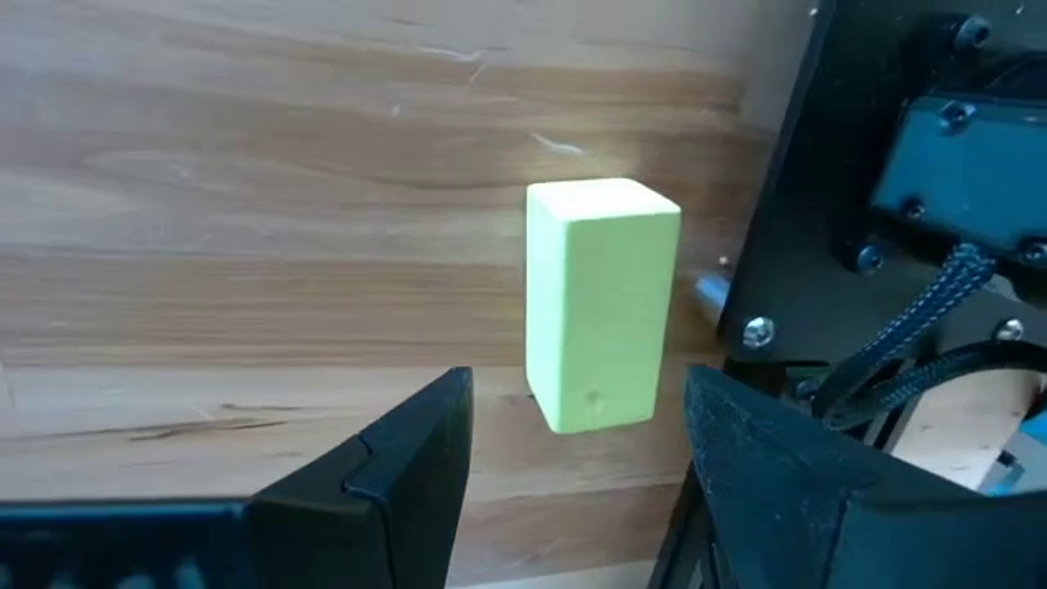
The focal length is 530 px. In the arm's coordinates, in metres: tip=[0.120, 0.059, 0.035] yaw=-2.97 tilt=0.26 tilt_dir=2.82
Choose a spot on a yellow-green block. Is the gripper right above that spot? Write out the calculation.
Yellow-green block: at (601, 221)
Where the gripper would land: (552, 325)
Offset right in the picture ≈ 0.011 m
Offset up in the picture ≈ 0.027 m
Picture right, in the arm's axes = (cos(yaw), sin(yaw)) = (cos(-2.97), sin(-2.97)) = (-0.985, -0.171)
Picture up, in the arm's axes = (-sin(yaw), cos(yaw)) = (0.171, -0.985)
Move = offset right * picture right + offset up * picture up = 0.011 * (-0.985, -0.171) + 0.027 * (0.171, -0.985) = (-0.006, -0.028) m
New position = tip + move = (0.120, 0.059) + (-0.006, -0.028) = (0.114, 0.031) m
Distance to move = sqrt((-0.006)^2 + (-0.028)^2) = 0.029 m
Lined up (within 0.02 m)? 0.029 >= 0.02, so no
